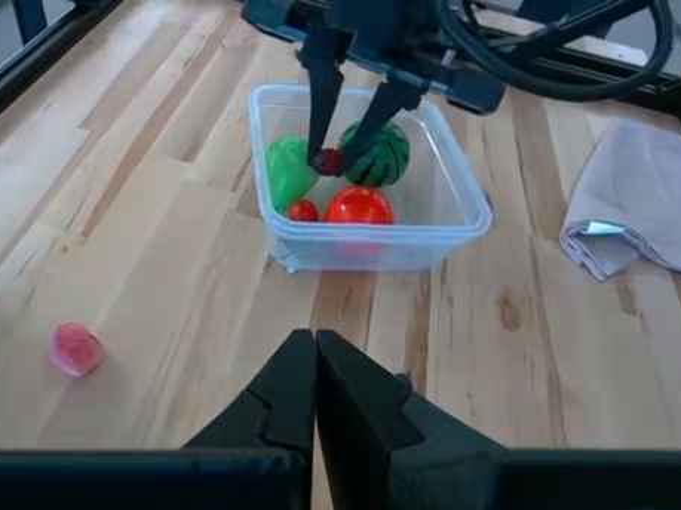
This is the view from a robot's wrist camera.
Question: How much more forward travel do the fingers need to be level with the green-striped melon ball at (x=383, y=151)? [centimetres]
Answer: 30.9 cm

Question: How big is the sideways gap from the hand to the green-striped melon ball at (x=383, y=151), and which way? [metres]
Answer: right: 0.075 m

